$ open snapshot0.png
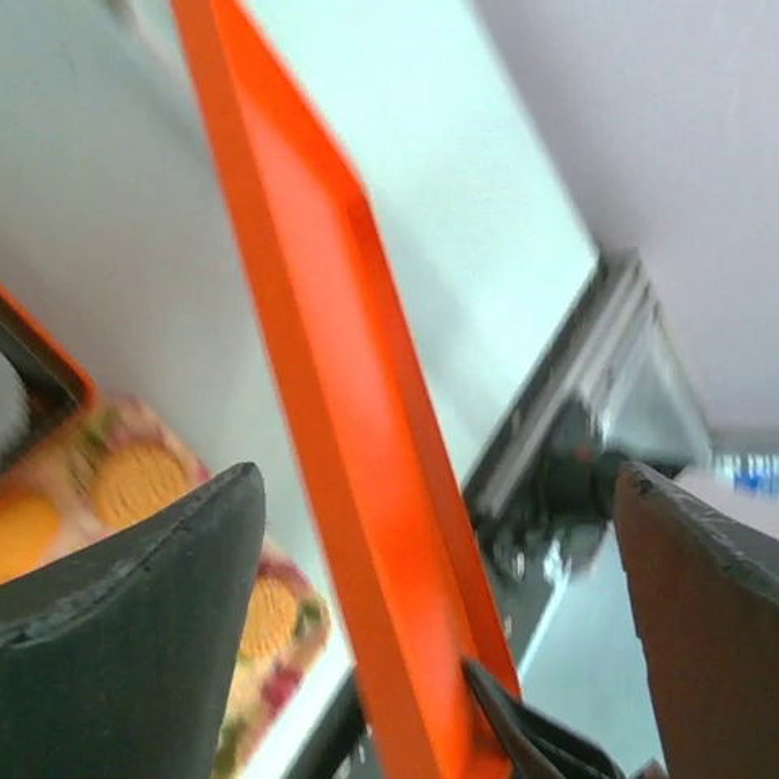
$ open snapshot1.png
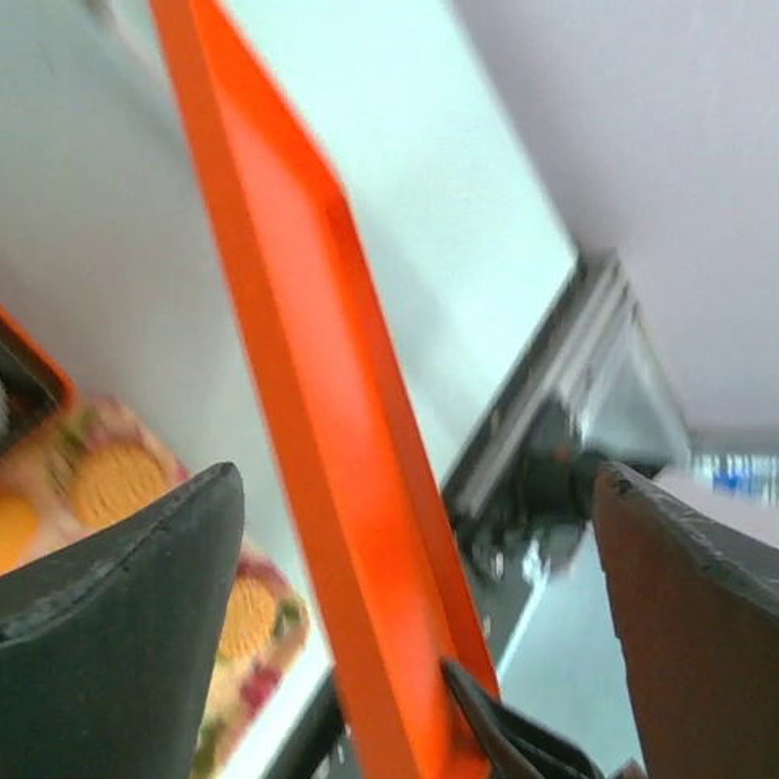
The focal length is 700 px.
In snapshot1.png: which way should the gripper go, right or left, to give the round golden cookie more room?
right
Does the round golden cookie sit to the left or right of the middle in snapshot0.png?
left
